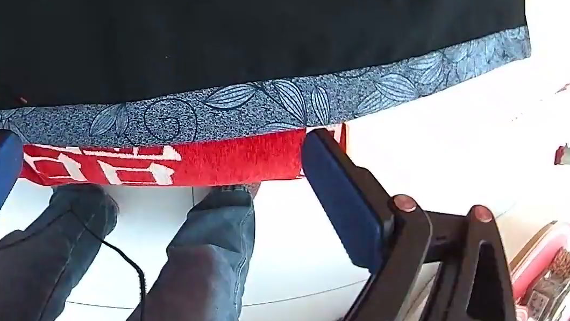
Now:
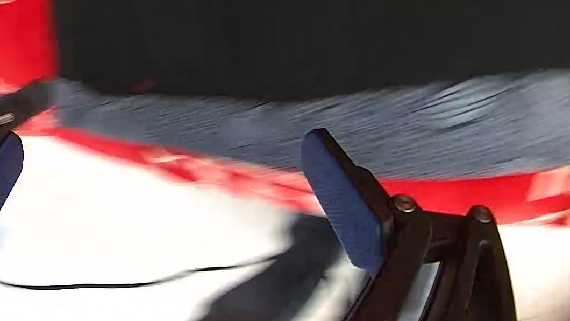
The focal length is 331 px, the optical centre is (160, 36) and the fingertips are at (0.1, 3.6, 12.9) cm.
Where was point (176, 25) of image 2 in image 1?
[55, 58]
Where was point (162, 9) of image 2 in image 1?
[43, 47]
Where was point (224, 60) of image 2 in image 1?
[90, 80]
